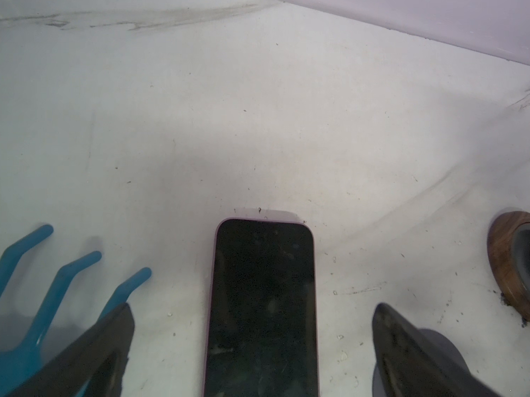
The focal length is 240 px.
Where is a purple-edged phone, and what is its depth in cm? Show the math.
Location: (262, 341)
Opposite edges: (210, 307), (315, 307)
Apparent span = 315 - 210 = 105 px
Actual span ~ 6.9 cm
Distance = focal length * actual span / apparent span = 240 * 6.9 / 105 = 15.8 cm
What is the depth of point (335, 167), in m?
0.21
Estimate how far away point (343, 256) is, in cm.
18.4
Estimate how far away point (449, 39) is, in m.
0.32
